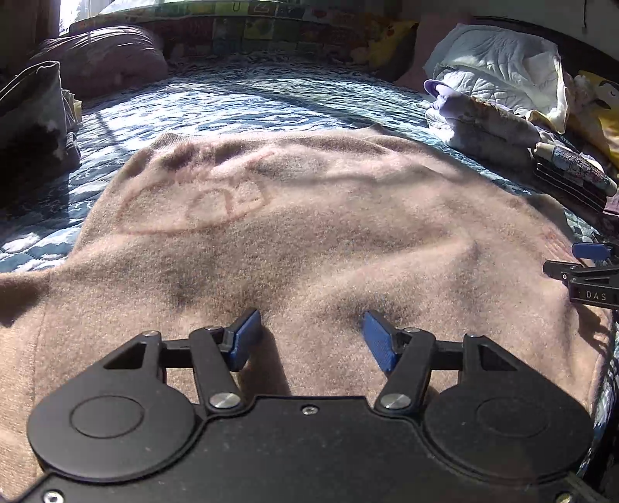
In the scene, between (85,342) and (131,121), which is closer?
(85,342)

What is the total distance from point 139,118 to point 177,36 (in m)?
1.074

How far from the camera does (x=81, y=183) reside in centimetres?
26.5

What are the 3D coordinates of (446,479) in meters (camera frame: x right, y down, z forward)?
(0.025, 0.042, 0.036)

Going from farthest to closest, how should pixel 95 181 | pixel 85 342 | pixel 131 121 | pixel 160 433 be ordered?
1. pixel 131 121
2. pixel 95 181
3. pixel 85 342
4. pixel 160 433

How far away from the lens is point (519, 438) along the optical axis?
1.52 inches

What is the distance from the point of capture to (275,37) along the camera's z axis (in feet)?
4.310

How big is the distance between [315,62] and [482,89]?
105.3cm

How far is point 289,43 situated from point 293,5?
25.4 centimetres

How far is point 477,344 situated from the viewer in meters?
0.084

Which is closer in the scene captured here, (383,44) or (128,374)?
(128,374)

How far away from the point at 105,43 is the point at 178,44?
61.3cm

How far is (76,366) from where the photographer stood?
108 mm

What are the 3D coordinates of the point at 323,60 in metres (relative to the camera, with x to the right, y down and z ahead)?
(0.076, -1.161, 1.495)

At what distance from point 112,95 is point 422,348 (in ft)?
3.802

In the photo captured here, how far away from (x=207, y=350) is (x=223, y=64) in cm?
172.0

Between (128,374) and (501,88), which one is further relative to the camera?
(501,88)

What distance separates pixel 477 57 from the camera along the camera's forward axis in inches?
38.31

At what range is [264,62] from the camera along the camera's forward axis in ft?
4.612

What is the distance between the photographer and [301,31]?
4.358ft

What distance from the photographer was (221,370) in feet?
0.238

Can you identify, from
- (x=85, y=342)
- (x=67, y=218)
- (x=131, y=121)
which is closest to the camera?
(x=85, y=342)

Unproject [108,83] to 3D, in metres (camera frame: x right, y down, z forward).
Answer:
(-0.740, -0.608, 0.726)
